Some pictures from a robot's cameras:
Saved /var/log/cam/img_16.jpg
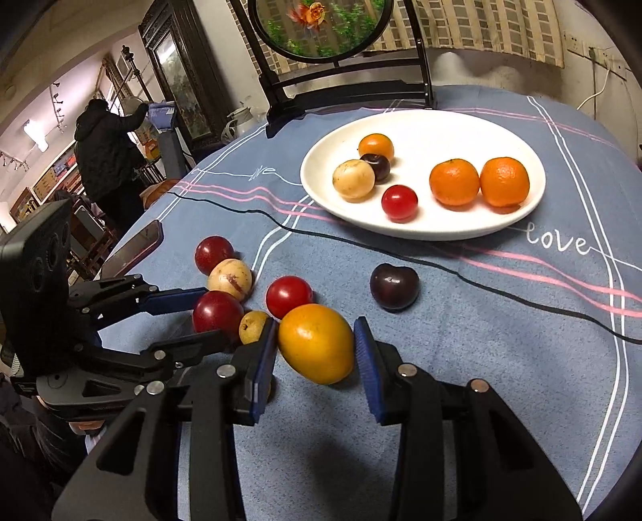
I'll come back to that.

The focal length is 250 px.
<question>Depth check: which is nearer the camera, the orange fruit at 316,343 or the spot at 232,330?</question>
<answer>the orange fruit at 316,343</answer>
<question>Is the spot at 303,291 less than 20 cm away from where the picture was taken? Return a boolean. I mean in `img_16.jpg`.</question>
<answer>true</answer>
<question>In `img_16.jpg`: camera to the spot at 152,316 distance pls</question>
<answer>around 22.0 cm</answer>
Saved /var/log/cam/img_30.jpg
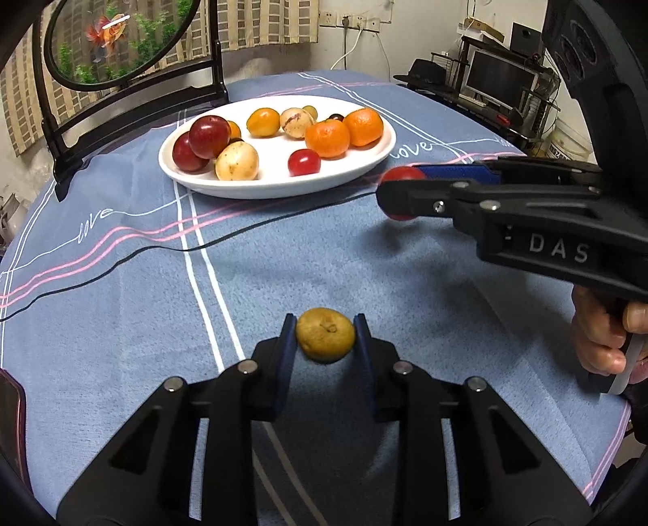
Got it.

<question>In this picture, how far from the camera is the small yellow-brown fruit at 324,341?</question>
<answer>around 10.8 cm</answer>
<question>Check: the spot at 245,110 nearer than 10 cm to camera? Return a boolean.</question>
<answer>false</answer>
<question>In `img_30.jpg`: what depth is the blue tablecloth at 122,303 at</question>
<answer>around 12.9 cm</answer>
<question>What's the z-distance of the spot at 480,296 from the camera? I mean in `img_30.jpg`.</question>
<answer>around 14.4 cm</answer>
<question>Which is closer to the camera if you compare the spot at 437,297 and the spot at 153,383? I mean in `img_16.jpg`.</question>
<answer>the spot at 153,383</answer>
